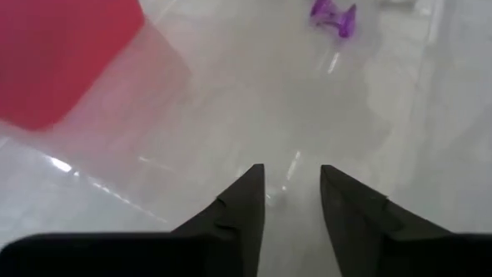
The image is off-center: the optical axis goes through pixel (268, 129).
<question>Camera-frame coordinates of the tiny purple decoration (x right, y down, z forward), in cm?</question>
<answer>3.7, -7.3, 17.2</answer>
